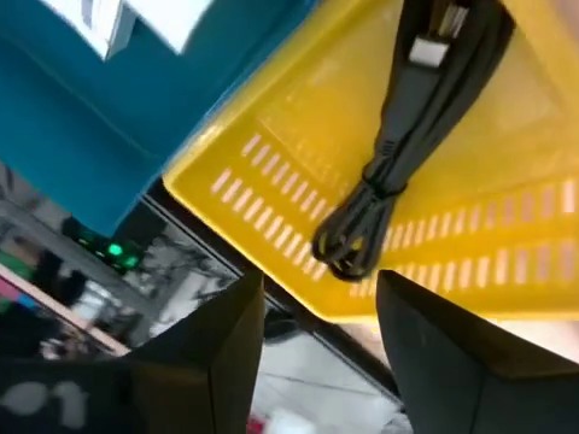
### What is the remaining forward travel for the fingers to reach the yellow bin located at 527,233?
A. 62mm
B. 31mm
B

### Teleop check: in the wrist view, should I jog up or down to line up with the yellow bin located at 527,233, and how far in millimeters?
4mm up

### does the tool need to go right to center on the yellow bin located at 527,233
A. No
B. Yes
B

